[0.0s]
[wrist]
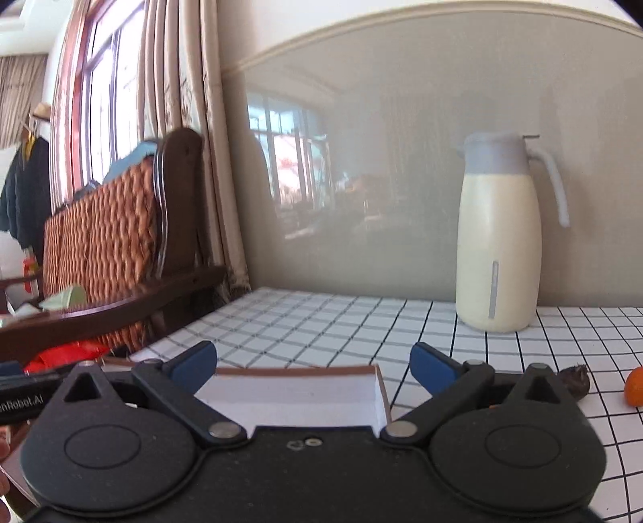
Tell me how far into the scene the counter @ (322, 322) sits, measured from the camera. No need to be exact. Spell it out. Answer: Forty-eight centimetres.
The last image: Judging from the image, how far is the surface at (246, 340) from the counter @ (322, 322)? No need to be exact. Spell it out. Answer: Twelve centimetres.
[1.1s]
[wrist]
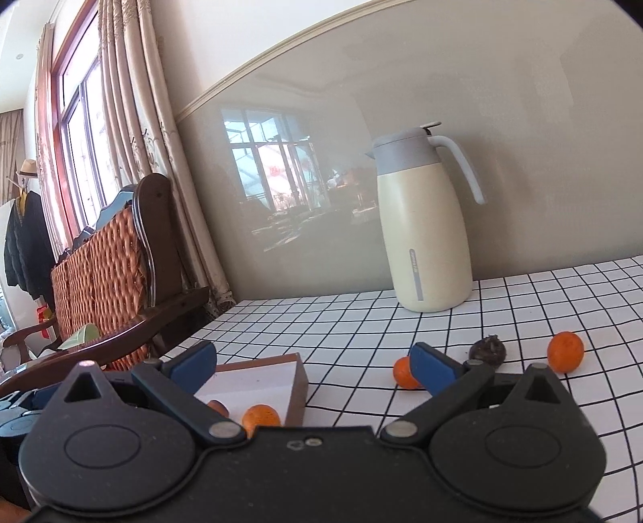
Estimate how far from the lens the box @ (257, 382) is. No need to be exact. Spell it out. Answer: Thirty-six centimetres.
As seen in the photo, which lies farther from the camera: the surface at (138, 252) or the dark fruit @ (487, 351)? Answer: The surface at (138, 252).
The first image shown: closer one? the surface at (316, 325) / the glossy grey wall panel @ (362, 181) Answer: The surface at (316, 325).
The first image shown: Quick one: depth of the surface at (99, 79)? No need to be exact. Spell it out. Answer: One hundred twenty-seven centimetres.
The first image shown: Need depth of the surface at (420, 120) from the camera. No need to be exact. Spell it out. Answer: Forty-six centimetres.
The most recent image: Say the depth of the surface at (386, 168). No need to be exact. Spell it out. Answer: Forty-one centimetres.
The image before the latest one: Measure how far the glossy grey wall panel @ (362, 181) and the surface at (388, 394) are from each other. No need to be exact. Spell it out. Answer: Forty centimetres.
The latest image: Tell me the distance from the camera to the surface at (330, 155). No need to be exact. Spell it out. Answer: Fifty-seven centimetres.
